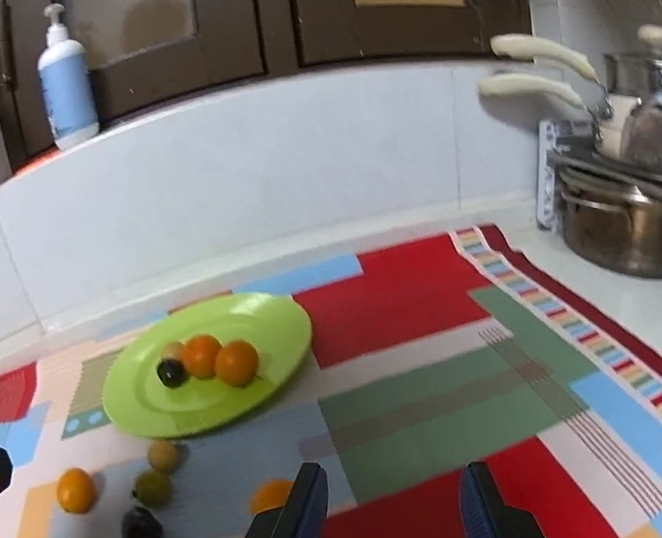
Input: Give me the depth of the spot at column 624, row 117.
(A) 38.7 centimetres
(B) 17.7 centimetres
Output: (A)
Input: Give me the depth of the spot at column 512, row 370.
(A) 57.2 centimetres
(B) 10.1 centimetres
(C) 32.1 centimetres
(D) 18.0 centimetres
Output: (C)
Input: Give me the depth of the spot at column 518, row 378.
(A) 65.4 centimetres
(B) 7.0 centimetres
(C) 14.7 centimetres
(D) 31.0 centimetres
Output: (D)
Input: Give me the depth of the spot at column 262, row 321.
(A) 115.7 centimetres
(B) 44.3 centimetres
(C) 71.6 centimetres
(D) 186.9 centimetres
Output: (B)
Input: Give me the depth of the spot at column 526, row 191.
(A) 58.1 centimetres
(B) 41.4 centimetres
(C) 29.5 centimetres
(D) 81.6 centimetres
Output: (A)
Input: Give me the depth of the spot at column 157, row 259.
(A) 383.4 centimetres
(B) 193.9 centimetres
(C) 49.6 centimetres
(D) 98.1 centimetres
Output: (C)
